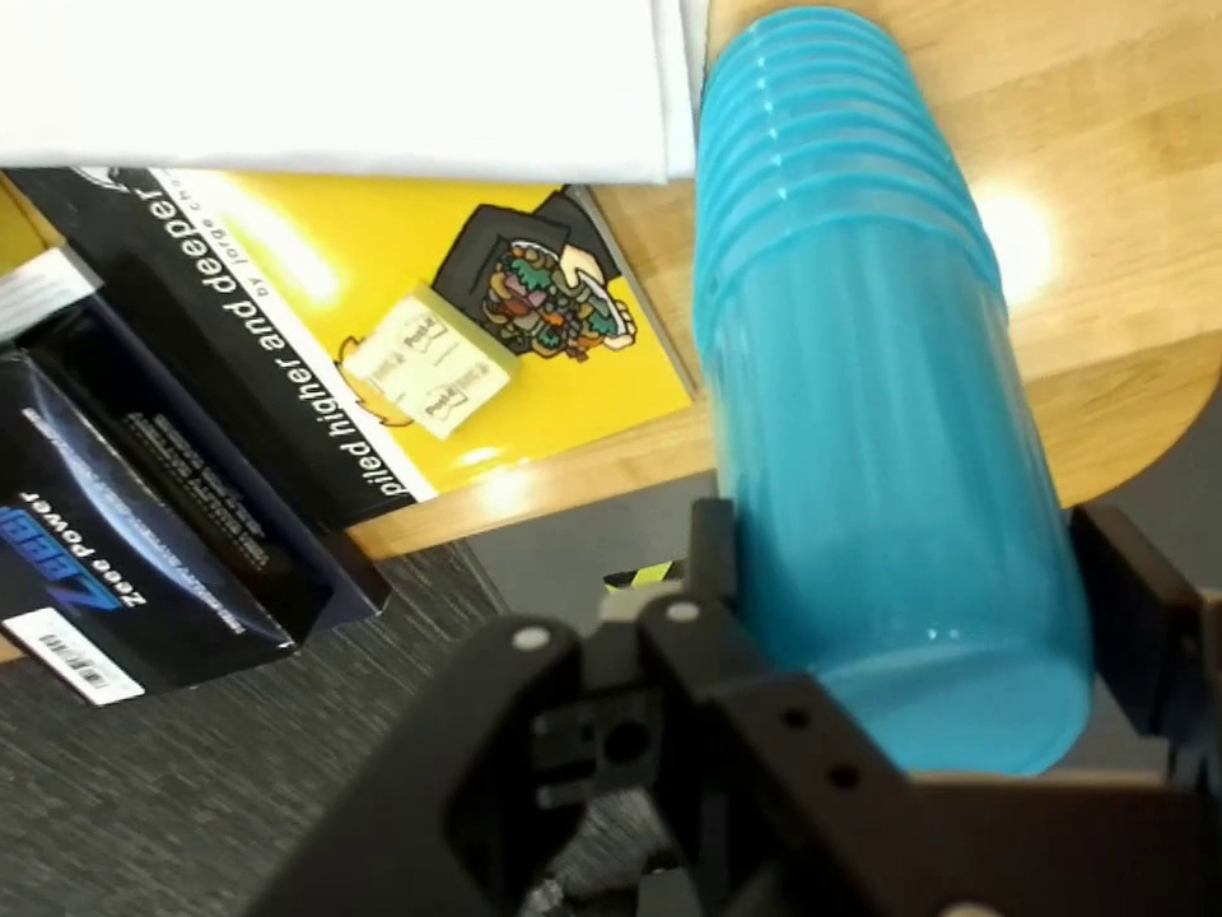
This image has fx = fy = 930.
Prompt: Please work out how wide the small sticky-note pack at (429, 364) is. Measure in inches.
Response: ~2.0 in

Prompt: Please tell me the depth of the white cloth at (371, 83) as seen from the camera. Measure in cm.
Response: ~30.1 cm

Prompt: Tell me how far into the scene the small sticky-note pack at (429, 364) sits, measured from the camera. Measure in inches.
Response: ~15.0 in

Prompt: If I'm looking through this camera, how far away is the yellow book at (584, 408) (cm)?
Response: ~40.2 cm

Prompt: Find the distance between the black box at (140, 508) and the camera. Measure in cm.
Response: ~38.7 cm

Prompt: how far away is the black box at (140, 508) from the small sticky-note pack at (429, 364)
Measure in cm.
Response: ~13.6 cm

